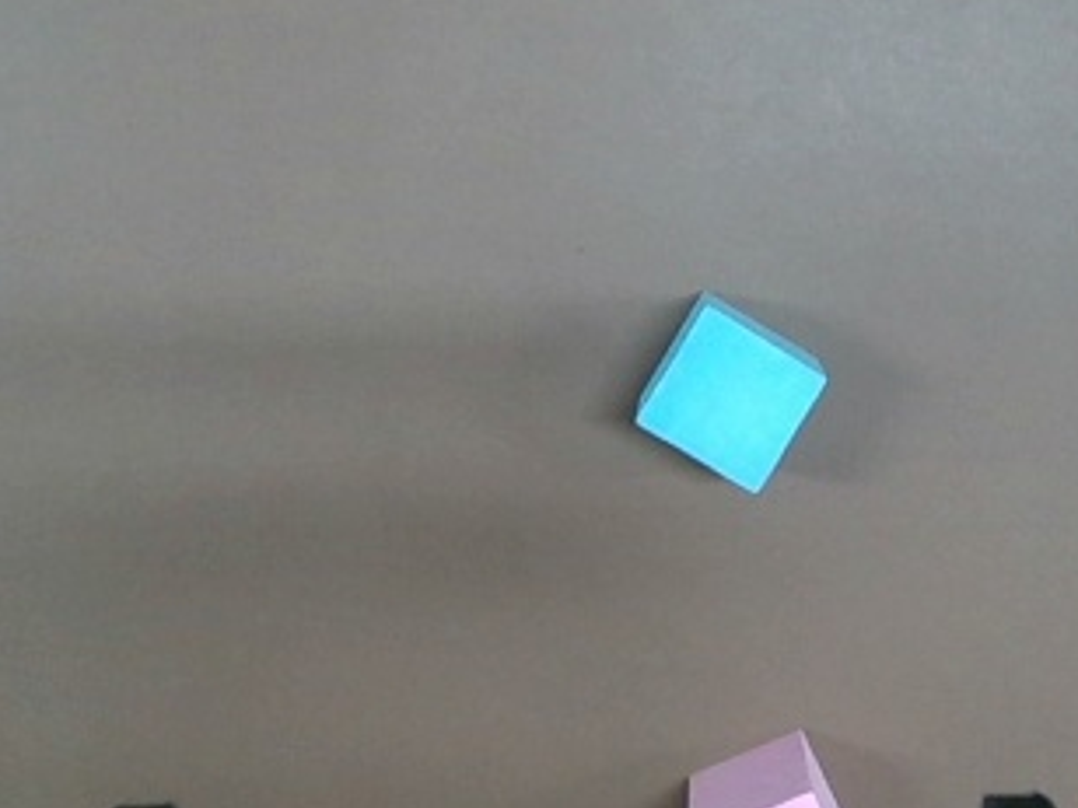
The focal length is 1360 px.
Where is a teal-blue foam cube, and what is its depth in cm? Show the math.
Pixel: (733, 390)
Edge pixels: (665, 354), (797, 433)
Apparent span = √((797 − 665)² + (433 − 354)²) = 154 px
True span ≈ 6.5 cm
Distance = focal length × true span ÷ apparent span = 1360 × 6.5 ÷ 154 = 57.4 cm
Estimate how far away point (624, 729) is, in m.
0.646
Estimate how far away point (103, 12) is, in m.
0.606
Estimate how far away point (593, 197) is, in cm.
61.5
